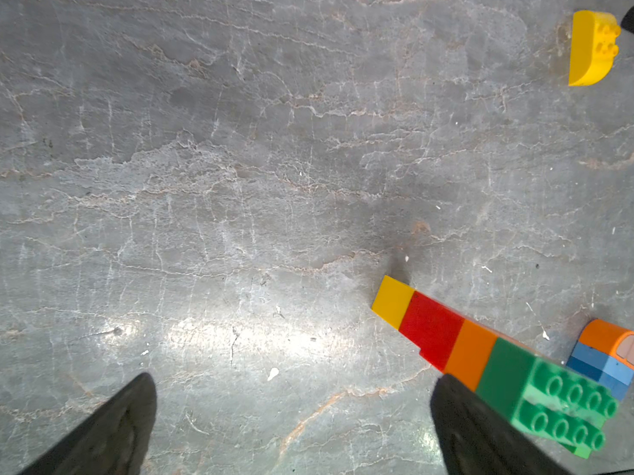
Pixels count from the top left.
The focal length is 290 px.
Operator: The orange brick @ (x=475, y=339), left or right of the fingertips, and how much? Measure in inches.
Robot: My estimate is 3.7 inches right.
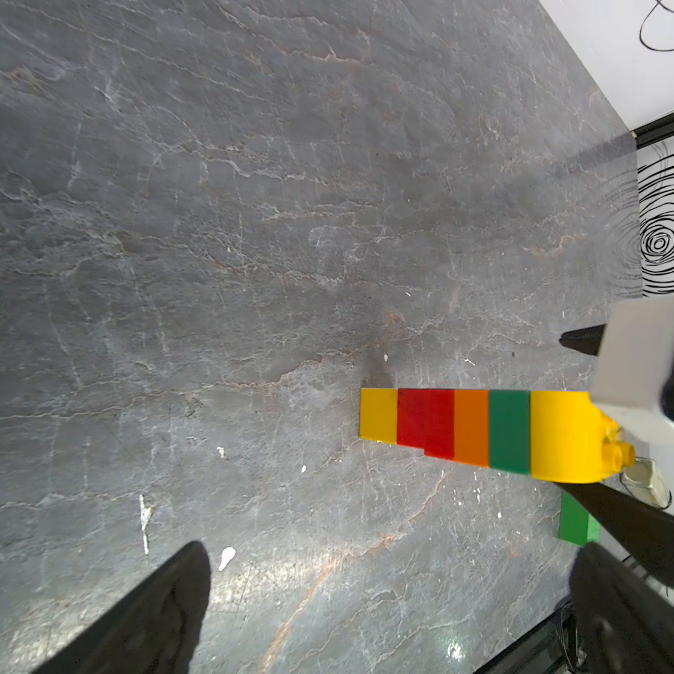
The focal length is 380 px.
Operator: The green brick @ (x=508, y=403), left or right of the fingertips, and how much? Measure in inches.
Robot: My estimate is 1.9 inches right.
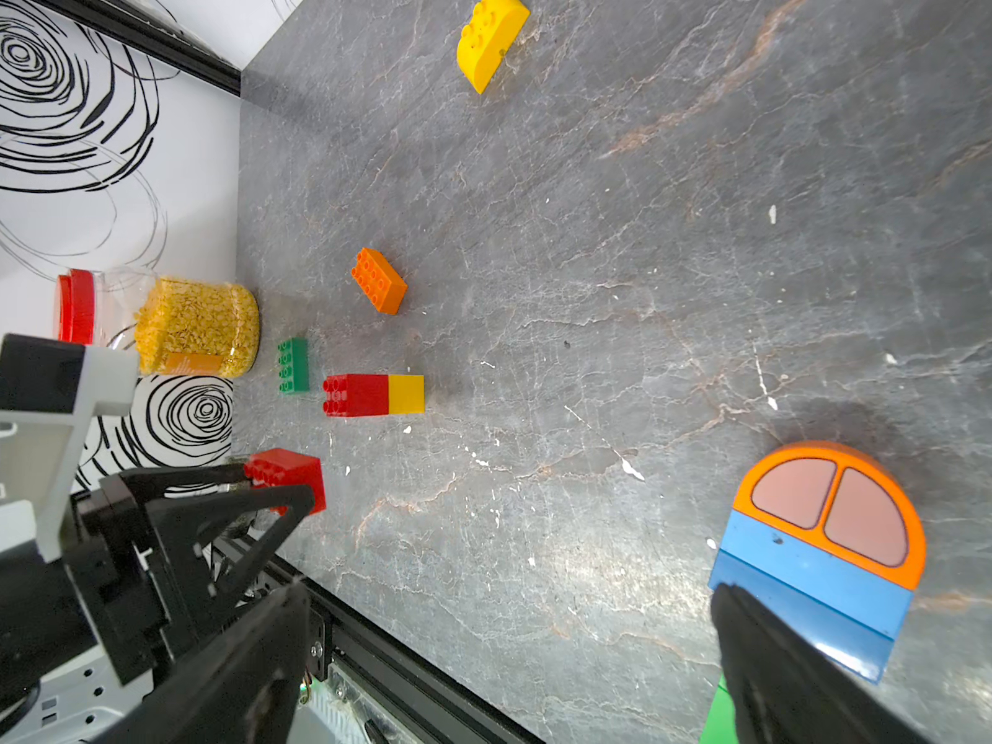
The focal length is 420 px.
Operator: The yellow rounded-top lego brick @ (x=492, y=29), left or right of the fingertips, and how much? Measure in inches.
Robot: My estimate is 0.7 inches left.
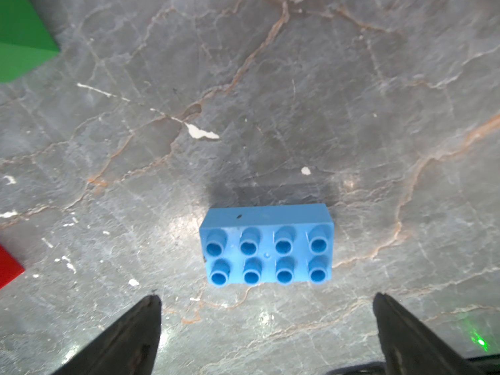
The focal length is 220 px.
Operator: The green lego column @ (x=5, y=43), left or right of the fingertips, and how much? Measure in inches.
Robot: My estimate is 3.7 inches left.
